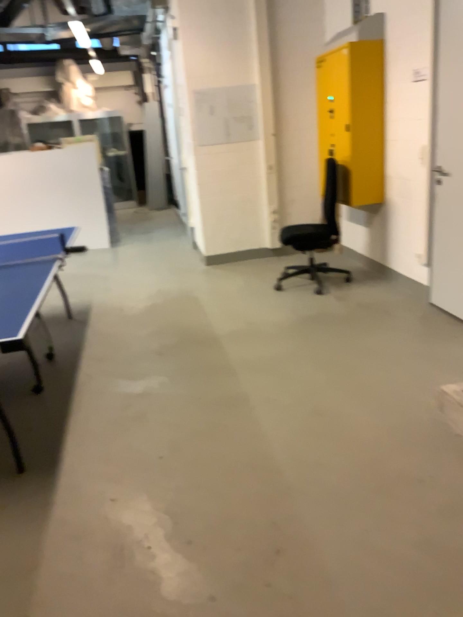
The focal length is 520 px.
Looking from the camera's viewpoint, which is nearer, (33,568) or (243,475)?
(33,568)

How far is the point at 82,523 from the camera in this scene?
6.75 feet

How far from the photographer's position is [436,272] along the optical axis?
3723 mm

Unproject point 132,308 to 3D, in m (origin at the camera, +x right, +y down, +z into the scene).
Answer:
(-0.85, 0.06, 4.51)

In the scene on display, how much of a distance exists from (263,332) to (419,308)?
3.99ft

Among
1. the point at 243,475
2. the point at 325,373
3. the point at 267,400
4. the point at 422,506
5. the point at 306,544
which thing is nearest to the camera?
the point at 306,544

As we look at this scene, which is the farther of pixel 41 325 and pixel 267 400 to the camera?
pixel 41 325

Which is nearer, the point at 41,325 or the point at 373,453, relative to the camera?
the point at 373,453

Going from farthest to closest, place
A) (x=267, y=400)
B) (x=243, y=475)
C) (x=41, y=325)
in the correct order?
1. (x=41, y=325)
2. (x=267, y=400)
3. (x=243, y=475)

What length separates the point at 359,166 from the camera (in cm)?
443

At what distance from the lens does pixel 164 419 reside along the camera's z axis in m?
2.75

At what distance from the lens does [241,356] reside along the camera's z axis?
3418 millimetres

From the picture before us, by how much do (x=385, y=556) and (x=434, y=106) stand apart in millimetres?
2985

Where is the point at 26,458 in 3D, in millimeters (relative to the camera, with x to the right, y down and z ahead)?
(-994, 762, 2521)

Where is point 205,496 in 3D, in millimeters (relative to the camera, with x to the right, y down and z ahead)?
(-105, 805, 2137)

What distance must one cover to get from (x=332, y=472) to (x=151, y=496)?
0.77 meters

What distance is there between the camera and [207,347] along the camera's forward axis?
11.9 feet

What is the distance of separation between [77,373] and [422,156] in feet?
9.49

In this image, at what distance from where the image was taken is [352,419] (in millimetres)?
2588

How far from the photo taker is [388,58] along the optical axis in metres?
4.13

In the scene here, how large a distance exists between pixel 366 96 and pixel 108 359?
9.63 ft

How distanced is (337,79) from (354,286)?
68.7 inches

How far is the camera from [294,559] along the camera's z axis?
1.79 meters
